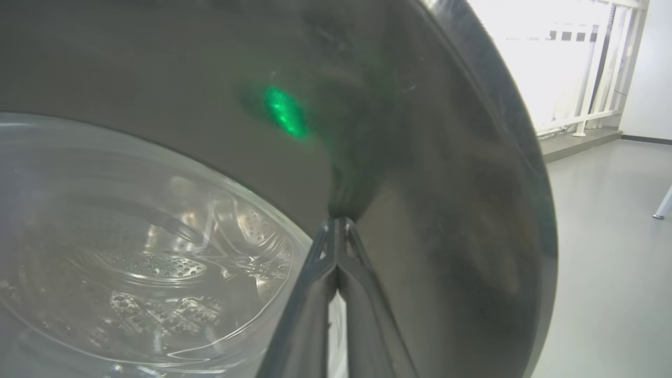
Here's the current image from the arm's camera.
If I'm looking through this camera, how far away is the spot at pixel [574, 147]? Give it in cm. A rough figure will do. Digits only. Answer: 151
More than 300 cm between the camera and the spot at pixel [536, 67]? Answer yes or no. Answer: no
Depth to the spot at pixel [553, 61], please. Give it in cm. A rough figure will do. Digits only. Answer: 137
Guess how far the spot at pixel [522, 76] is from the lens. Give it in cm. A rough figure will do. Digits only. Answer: 134
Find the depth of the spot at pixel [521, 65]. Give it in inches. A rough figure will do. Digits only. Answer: 52
